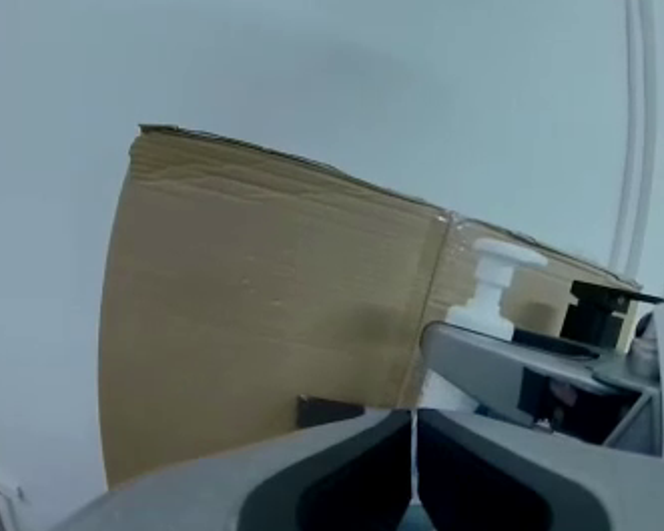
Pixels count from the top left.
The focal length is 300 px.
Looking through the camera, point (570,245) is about 11.8 inches away.
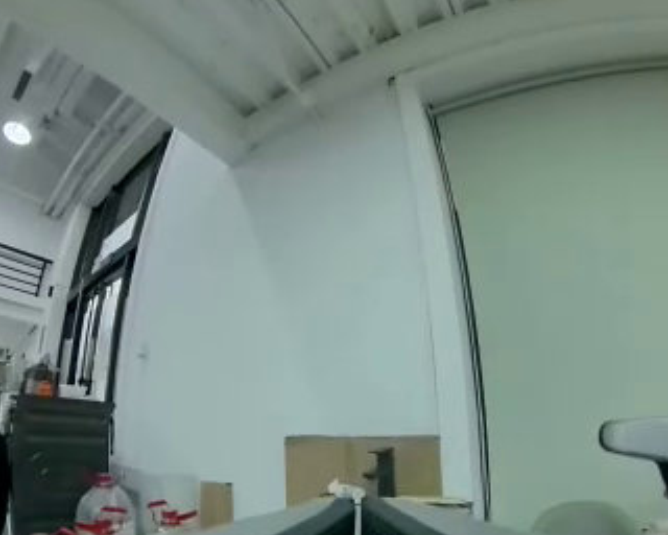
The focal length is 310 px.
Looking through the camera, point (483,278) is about 46.0 inches away.
